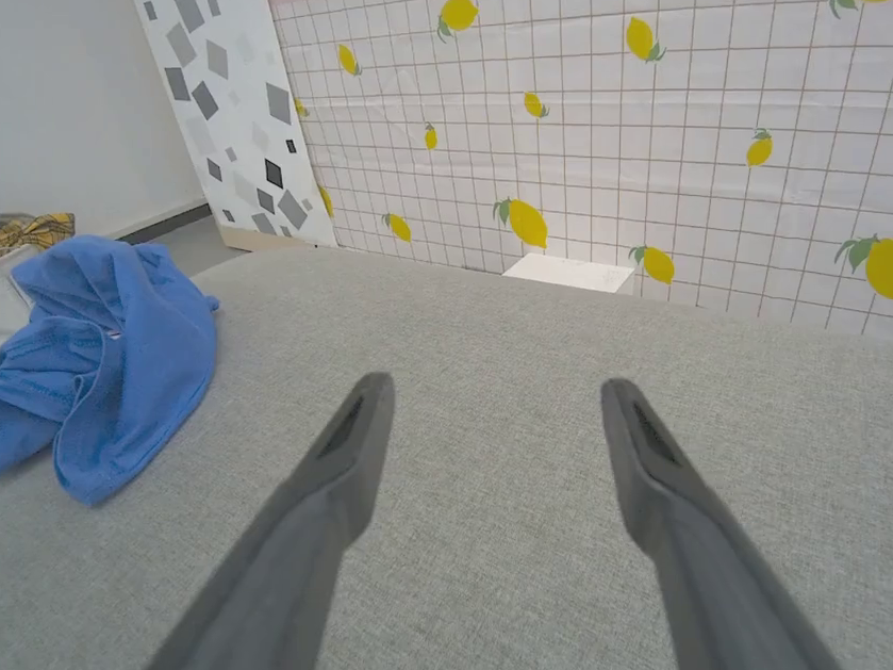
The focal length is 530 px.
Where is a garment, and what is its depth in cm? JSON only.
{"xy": [92, 388], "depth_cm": 31.6}
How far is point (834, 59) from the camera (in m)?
0.644
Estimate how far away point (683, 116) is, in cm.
77.4
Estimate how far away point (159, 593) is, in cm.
24.1
